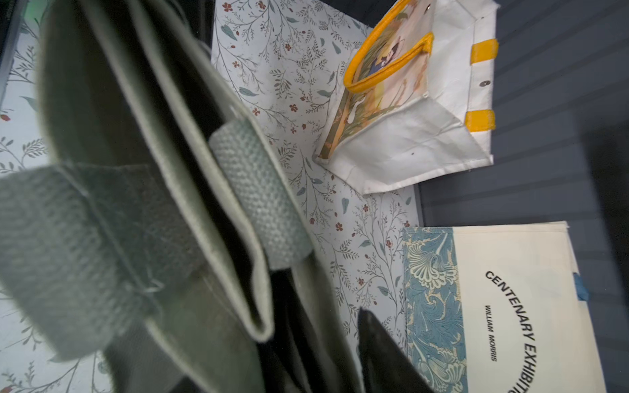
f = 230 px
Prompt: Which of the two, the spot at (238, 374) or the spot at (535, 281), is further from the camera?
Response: The spot at (535, 281)

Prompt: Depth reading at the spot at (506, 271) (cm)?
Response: 40.6 centimetres

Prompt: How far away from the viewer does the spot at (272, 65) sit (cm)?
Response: 43.8 centimetres

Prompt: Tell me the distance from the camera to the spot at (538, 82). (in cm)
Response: 42.5 centimetres

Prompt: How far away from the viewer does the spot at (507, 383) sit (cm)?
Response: 37.8 centimetres

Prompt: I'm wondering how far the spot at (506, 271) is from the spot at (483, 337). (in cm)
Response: 11.6 centimetres

